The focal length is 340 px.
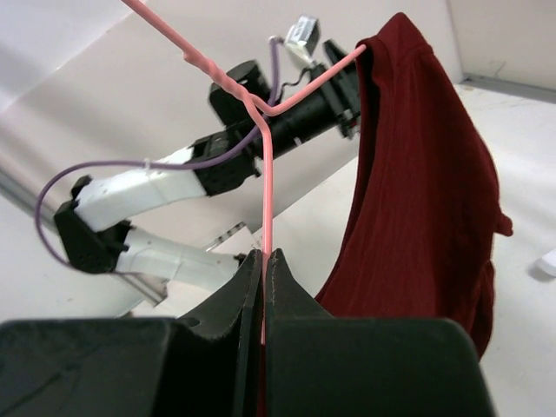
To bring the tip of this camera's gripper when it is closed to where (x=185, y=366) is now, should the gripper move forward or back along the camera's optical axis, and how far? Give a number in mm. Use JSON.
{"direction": "back", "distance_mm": 111}

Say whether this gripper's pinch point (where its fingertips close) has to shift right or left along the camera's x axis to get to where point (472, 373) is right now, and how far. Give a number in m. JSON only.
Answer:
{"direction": "right", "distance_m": 0.022}

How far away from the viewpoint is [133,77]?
2.222 feet

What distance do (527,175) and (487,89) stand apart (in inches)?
12.93

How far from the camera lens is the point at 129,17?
62.5 cm

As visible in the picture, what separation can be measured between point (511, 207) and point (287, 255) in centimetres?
45.2

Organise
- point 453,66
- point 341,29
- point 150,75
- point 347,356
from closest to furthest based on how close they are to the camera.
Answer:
point 347,356 → point 150,75 → point 341,29 → point 453,66

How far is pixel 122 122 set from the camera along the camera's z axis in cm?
71.3

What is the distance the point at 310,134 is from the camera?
0.426m

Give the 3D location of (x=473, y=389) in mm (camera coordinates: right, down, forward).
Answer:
(17, 15, 29)

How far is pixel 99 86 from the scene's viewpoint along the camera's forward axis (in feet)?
2.188

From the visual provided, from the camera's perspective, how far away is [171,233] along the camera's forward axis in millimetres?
914

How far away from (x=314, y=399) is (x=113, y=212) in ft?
1.653

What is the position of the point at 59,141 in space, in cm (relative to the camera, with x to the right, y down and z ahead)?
(-45.0, -14.3, 69.3)

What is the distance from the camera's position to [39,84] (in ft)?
2.083

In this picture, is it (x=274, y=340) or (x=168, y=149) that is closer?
(x=274, y=340)

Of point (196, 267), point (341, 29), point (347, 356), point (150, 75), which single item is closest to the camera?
point (347, 356)

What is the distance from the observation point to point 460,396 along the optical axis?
0.094ft

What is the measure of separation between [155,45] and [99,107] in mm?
168

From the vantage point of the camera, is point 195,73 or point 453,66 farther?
point 453,66

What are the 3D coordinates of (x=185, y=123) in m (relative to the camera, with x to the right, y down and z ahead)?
(-0.209, -0.193, 0.759)

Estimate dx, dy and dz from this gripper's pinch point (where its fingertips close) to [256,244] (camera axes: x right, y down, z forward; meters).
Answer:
(-0.053, 0.066, 0.723)

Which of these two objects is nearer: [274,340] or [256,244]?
[274,340]

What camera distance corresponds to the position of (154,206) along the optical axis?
47.6 cm

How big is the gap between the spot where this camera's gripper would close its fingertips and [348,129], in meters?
0.309

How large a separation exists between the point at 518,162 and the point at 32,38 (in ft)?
3.042

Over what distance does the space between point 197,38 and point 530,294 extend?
739 millimetres
